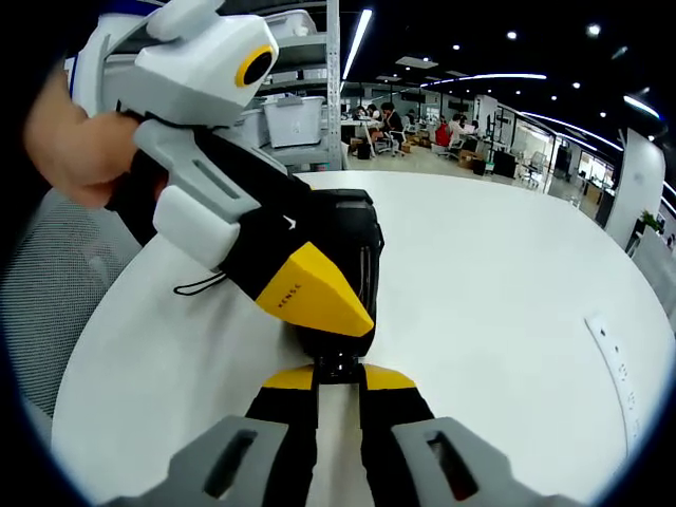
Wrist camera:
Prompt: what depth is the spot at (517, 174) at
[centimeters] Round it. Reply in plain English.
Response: The spot at (517, 174) lies at roughly 367cm from the camera.

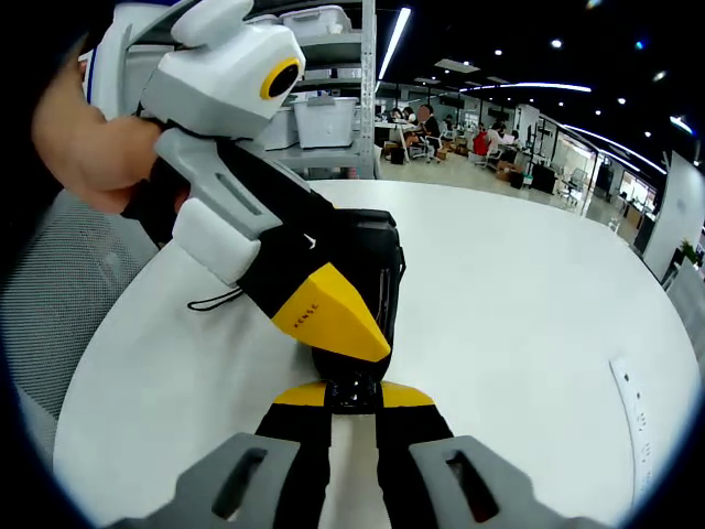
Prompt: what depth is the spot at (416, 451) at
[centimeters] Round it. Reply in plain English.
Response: The spot at (416, 451) lies at roughly 5cm from the camera.

